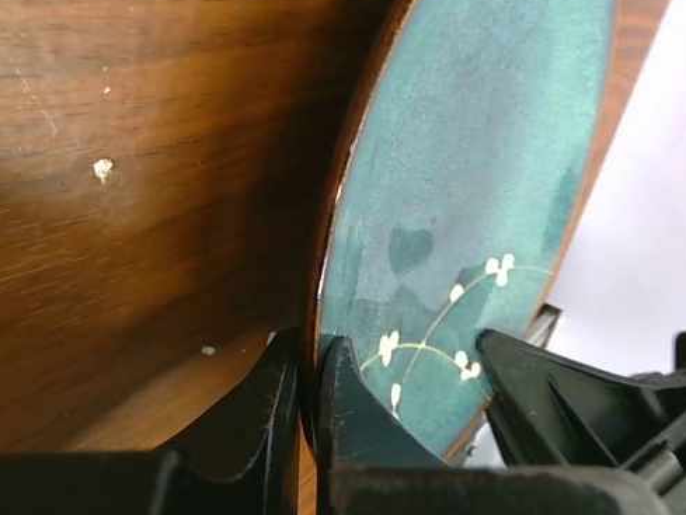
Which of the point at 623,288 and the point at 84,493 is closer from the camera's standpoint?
the point at 84,493

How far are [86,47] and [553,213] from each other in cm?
23.9

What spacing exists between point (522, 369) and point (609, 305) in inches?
14.74

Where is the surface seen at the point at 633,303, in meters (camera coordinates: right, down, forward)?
(0.297, 0.047, 0.555)

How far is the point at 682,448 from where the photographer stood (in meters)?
0.250

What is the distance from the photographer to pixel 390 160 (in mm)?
162

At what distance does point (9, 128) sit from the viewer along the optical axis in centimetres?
8.6

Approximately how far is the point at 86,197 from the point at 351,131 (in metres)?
0.053

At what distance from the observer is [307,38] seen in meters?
0.129

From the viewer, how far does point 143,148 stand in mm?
107

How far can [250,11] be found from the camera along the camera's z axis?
11.2 centimetres

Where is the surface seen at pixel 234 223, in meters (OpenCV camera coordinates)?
(-0.027, -0.008, 0.137)

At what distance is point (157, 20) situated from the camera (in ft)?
0.320

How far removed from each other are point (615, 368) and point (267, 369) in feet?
1.894

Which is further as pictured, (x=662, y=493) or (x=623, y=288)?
(x=623, y=288)

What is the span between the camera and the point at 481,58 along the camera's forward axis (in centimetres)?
17.8

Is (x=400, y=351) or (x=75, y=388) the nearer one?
(x=75, y=388)
